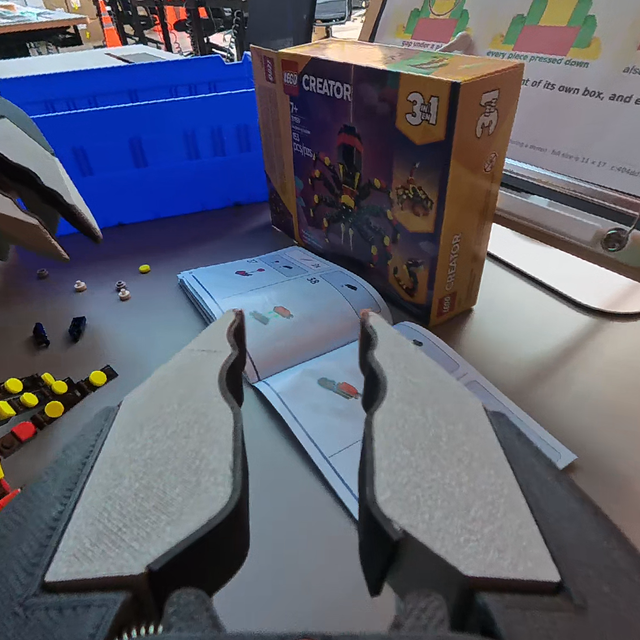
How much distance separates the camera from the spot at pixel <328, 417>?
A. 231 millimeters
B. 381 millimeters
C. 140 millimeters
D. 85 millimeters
A

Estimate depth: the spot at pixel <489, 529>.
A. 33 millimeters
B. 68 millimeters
B

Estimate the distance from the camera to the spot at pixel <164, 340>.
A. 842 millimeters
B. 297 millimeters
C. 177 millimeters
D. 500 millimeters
B

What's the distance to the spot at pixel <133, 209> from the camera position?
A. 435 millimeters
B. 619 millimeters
A

